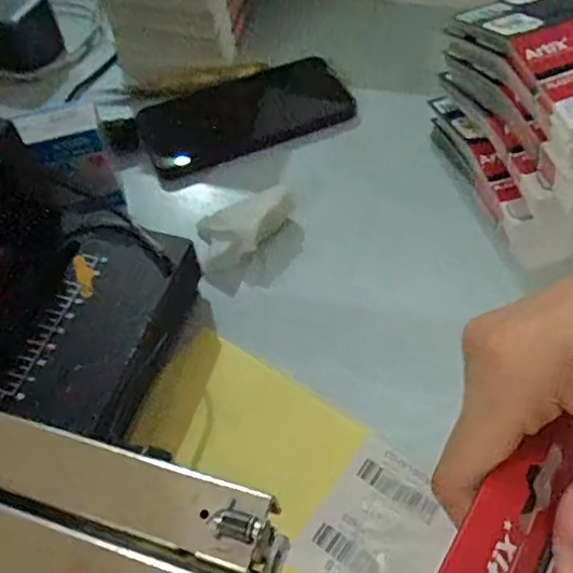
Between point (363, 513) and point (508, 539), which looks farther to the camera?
point (363, 513)

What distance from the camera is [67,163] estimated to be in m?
0.393

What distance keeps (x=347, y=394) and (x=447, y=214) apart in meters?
0.152

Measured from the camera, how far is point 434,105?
435mm

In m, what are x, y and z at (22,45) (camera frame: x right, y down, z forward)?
(-0.229, -0.209, 0.526)

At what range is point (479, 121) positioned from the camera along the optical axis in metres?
0.388

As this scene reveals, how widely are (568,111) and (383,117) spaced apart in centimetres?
17.2

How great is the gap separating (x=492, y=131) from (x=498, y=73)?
0.037 m

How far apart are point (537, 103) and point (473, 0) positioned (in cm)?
27.4

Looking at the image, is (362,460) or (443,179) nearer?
(362,460)

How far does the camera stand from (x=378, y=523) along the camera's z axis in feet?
0.997

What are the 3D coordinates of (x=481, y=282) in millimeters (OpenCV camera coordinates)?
(124, -2, 384)

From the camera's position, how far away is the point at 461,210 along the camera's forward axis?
0.419 metres

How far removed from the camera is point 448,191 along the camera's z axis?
42.8 cm

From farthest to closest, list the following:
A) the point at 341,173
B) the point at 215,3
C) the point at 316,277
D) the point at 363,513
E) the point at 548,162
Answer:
the point at 215,3, the point at 341,173, the point at 316,277, the point at 548,162, the point at 363,513

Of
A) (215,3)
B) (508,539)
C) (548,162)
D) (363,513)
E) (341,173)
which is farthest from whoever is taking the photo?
(215,3)

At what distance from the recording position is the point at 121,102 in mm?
499

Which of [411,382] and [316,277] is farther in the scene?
[316,277]

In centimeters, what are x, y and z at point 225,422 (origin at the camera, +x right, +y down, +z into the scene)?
(-3.4, 7.6, 34.0)

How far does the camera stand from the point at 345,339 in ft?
1.216

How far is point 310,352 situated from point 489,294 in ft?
0.384

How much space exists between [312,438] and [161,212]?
0.199 m

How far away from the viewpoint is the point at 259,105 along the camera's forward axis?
48.0 cm
